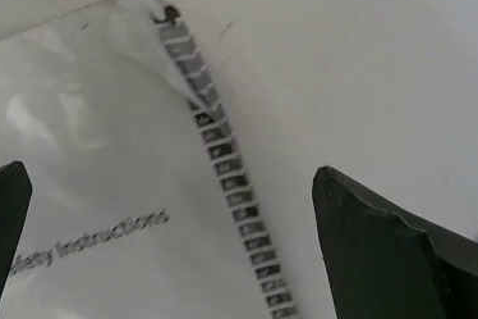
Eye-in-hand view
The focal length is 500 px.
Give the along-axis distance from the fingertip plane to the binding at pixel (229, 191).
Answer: 0.046 m.
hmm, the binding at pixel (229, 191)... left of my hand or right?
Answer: It's right for the binding at pixel (229, 191).
